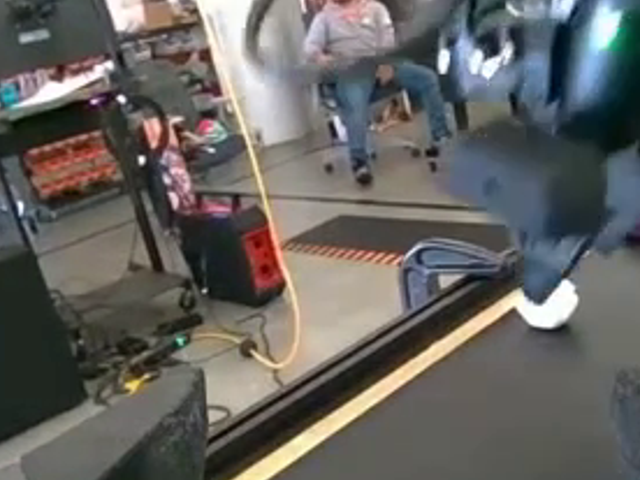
Can you see whether the spot at (77, 182) or the spot at (221, 207) is farther from the camera?
=> The spot at (77, 182)
how far away is the spot at (47, 318) from the spot at (77, 182)
Answer in metres. No need to be exact.
=> 2.7 m
Is the spot at (233, 263) farther from the camera than the spot at (47, 318)?
=> Yes
